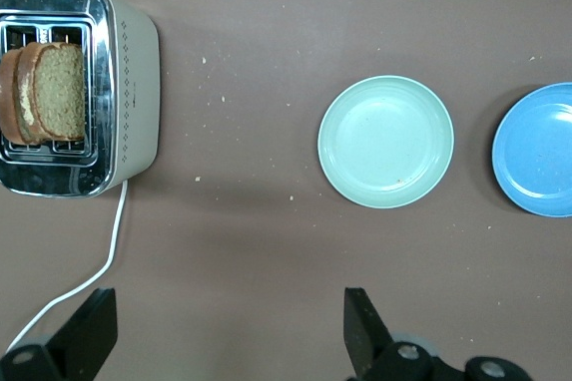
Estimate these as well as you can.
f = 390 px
### Could a parallel gripper set to 10 centimeters close around the slice @ 51,66? Yes or no?
yes

### Could you tell me how long the slice @ 51,66 is in the real world in centimeters? Number only.
10

### If you stretched a string from the toaster @ 47,6 straight to the slice @ 51,66, how long would it be in centimeters? Number only.
7

### Depth reading at the toaster in centimeters? Number only.
42

